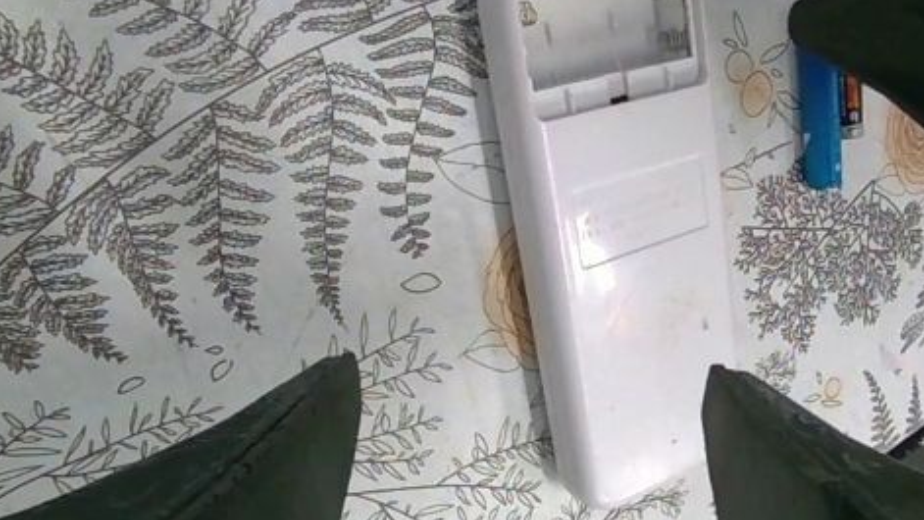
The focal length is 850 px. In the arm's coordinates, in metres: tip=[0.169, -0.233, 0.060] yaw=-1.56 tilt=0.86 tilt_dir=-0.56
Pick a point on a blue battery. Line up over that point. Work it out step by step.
Blue battery: at (826, 148)
Going straight down, the gripper lands at: (415, 330)
Error right in the image ~ 0.122 m
Error up in the image ~ 0.041 m
Image right, in the arm's axes = (cos(yaw), sin(yaw)) = (cos(-1.56), sin(-1.56)) = (0.011, -1.000)
Image up, in the arm's axes = (-sin(yaw), cos(yaw)) = (1.000, 0.011)
Move = error right * image right + error up * image up = 0.122 * (0.011, -1.000) + 0.041 * (1.000, 0.011) = (0.042, -0.122) m
New position = tip + move = (0.169, -0.233) + (0.042, -0.122) = (0.211, -0.355) m
Length of the move = sqrt(0.042**2 + (-0.122)**2) = 0.129 m
Lined up before moving (within 0.02 m)? 0.129 >= 0.02, so no
